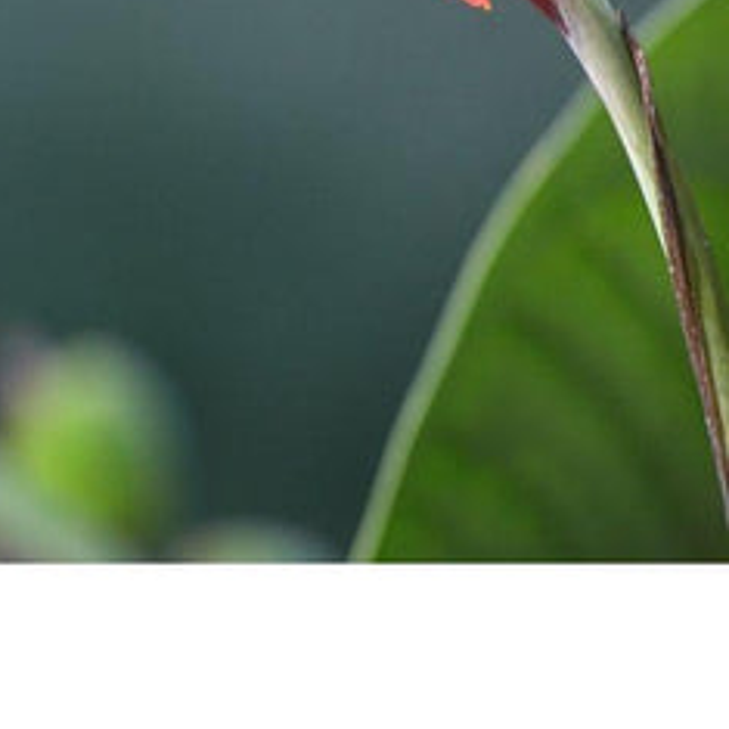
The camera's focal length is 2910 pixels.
The green flower bud near [100, 438] lies at roughly sixty-five centimetres from the camera.
Pixel [640, 383] lies at roughly fifty-two centimetres from the camera.
Checking pixel [364, 4] against pixel [690, 63], the one with less depth is pixel [690, 63].
The camera sees pixel [57, 414] at a depth of sixty-six centimetres.
